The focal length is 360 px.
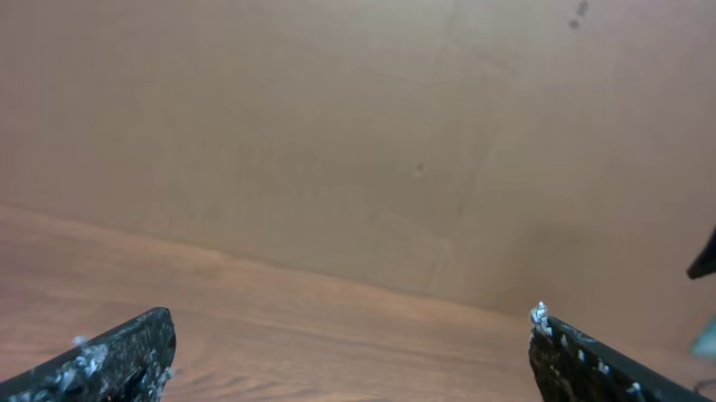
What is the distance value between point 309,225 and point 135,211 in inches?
10.82

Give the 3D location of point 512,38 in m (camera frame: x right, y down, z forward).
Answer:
(0.238, -0.254, 0.560)

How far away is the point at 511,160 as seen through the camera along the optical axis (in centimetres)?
62.7

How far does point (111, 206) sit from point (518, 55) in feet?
2.24

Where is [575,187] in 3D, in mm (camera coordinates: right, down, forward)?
(395, -27, 660)

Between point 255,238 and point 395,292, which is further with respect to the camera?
point 395,292

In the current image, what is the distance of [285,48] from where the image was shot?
52.5 centimetres

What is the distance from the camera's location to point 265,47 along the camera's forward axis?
0.52m

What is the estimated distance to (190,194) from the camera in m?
0.58

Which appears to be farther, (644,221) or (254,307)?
(644,221)

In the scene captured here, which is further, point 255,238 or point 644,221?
point 644,221

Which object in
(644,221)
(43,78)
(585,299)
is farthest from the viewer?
(585,299)

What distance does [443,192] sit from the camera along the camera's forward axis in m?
0.63

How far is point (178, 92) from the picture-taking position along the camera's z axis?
1.723 ft

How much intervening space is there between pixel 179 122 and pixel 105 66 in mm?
117

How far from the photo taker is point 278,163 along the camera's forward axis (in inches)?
22.77

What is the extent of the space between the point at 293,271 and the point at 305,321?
12.9 centimetres

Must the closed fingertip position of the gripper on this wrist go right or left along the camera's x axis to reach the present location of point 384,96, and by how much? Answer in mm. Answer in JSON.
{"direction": "right", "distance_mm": 40}

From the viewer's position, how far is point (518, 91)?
1.931ft

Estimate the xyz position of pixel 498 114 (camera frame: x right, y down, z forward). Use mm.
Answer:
(229, -145, 598)

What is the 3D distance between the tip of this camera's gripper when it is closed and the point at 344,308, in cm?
49.2

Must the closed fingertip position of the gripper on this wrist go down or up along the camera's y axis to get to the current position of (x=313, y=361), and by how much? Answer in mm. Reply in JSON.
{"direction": "down", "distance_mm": 162}

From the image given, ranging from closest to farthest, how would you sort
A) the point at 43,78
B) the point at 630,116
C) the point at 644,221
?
the point at 43,78 < the point at 630,116 < the point at 644,221

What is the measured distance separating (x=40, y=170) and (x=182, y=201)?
0.20 metres

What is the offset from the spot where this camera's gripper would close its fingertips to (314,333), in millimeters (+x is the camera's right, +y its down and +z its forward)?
(-59, 145, 398)

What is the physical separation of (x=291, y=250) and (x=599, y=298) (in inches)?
25.30

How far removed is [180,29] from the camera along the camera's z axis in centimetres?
49.9
